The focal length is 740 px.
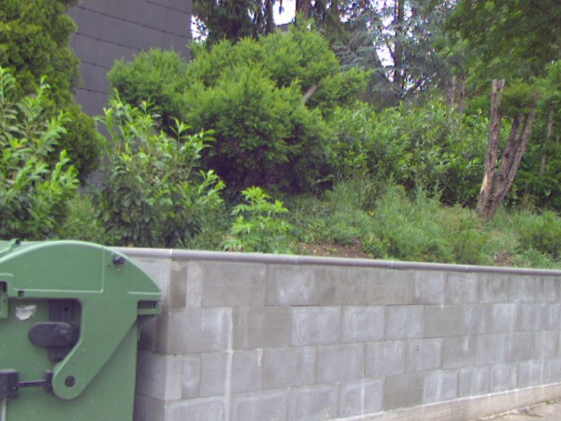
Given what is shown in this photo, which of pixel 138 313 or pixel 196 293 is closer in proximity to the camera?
pixel 138 313

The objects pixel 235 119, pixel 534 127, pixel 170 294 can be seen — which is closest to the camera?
pixel 170 294

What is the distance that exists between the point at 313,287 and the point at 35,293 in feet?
6.52

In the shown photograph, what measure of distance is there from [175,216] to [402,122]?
23.4ft

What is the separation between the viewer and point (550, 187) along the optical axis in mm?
13138

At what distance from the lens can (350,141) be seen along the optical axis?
10.5 meters

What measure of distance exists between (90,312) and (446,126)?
33.5 ft

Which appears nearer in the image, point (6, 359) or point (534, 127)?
point (6, 359)

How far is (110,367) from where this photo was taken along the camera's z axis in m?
3.65

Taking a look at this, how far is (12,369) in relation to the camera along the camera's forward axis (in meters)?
3.32

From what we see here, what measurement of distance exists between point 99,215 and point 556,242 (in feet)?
22.8

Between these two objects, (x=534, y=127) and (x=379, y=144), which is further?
(x=534, y=127)

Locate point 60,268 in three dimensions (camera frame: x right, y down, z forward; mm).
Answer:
(-1054, 264, 3441)

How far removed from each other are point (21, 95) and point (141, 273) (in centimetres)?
241

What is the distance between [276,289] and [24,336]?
5.49 feet

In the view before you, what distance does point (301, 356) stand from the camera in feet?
15.4

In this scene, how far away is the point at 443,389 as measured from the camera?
585cm

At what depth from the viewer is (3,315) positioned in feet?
10.9

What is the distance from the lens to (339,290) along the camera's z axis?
495cm

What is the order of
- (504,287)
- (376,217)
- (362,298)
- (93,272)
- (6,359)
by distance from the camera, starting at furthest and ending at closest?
1. (376,217)
2. (504,287)
3. (362,298)
4. (93,272)
5. (6,359)

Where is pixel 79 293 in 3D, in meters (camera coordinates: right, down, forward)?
(-0.96, 0.38, 3.45)

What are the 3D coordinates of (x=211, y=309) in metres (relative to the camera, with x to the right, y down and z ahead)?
(-0.40, 0.55, 4.19)

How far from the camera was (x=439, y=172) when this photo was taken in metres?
12.0
